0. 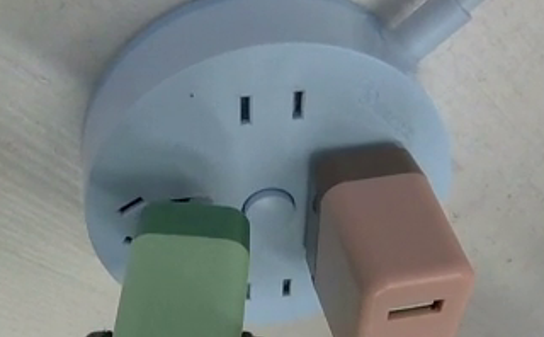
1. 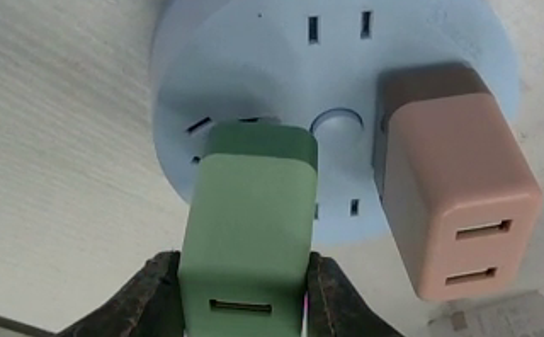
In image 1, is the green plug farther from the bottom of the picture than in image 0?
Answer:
Yes
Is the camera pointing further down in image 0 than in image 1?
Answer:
No
